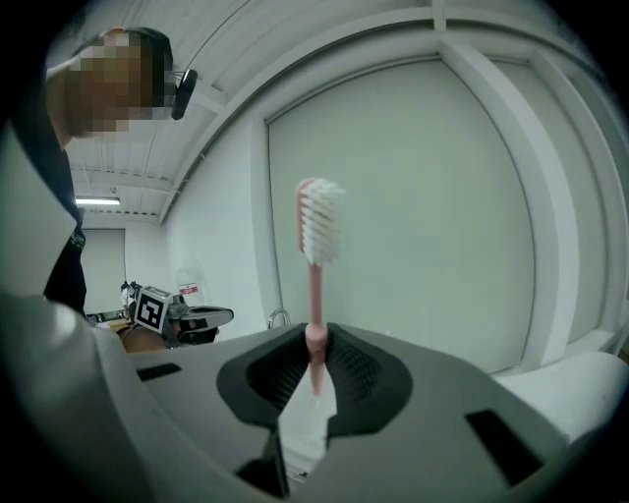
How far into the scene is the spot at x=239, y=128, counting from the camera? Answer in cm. 103.8
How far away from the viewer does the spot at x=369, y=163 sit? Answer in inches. 27.6
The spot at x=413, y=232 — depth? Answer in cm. 61.2
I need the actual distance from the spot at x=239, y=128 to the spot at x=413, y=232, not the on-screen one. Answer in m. 1.599
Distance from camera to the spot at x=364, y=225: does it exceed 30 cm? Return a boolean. true
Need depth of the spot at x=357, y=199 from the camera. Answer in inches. 29.1
